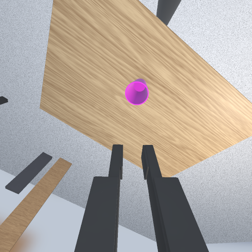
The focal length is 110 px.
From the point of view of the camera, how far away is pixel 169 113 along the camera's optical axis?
448mm

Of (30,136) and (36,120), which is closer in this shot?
(36,120)

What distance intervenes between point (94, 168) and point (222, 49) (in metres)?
2.498

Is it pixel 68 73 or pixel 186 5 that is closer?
pixel 68 73

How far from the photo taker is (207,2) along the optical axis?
0.778 meters

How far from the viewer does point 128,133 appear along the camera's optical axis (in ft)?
1.799

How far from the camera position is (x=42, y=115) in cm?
170.3

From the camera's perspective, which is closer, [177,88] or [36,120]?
[177,88]

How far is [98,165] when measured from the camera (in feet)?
7.058

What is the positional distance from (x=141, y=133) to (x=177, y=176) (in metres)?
1.770

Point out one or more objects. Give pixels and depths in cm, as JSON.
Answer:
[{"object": "cup", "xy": [137, 92], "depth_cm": 41.2}]

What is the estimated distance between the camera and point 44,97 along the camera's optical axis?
1.721 ft

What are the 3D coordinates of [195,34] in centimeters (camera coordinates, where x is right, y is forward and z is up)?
(56.3, 88.1, 73.8)

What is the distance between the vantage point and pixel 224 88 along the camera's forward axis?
36.5 cm

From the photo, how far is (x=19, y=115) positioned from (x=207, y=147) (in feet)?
8.302

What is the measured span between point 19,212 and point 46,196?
320 mm

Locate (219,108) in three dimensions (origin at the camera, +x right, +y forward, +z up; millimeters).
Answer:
(345, 400, 65)

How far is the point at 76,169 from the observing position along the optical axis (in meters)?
2.402
